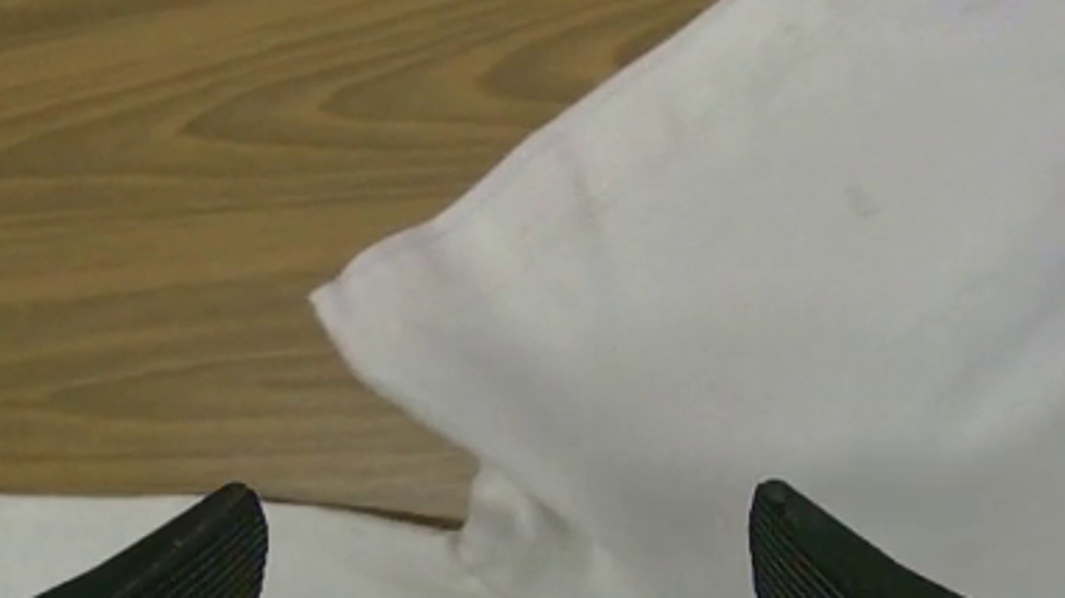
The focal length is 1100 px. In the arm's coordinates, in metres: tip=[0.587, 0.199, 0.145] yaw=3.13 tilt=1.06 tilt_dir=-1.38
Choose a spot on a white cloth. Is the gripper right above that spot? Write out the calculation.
White cloth: at (881, 247)
Spot straight below the gripper: (685, 519)
Offset right in the image ≈ 0.047 m
Offset up in the image ≈ 0.059 m
Image right, in the arm's axes = (cos(yaw), sin(yaw)) = (cos(3.13), sin(3.13)) = (-1.000, 0.012)
Image up, in the arm's axes = (-sin(yaw), cos(yaw)) = (-0.012, -1.000)
Move = offset right · image right + offset up · image up = 0.047 · (-1.000, 0.012) + 0.059 · (-0.012, -1.000) = (-0.048, -0.058) m
Goal = tip + move = (0.587, 0.199) + (-0.048, -0.058) = (0.539, 0.141) m
Length of the move = √((-0.048)² + (-0.058)²) = 0.075 m
Lined up (within 0.02 m)? 0.075 ≥ 0.02, so no
